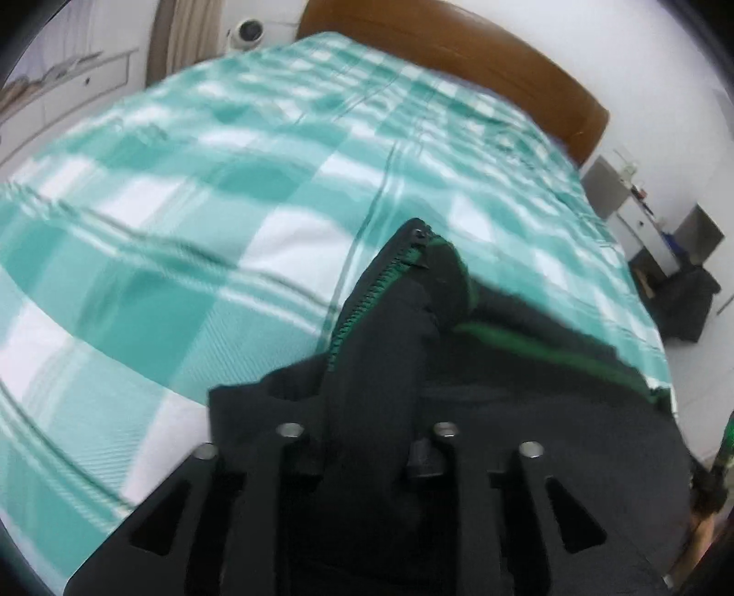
How far is pixel column 224, row 242 from where the picture was taken? No need to be exact.
186 mm
Work out how far pixel column 123, row 274 is from the camera's viewpoint. No need to be exact.
142 mm
I'd like the distance from the camera to pixel column 398, row 220. No need to be exact.
280 mm
Find the distance between pixel column 288, row 217 and the camera. No need to be exact.
223 mm
What's the distance from my viewpoint to pixel column 297, row 114? No need to be exact.
382 mm
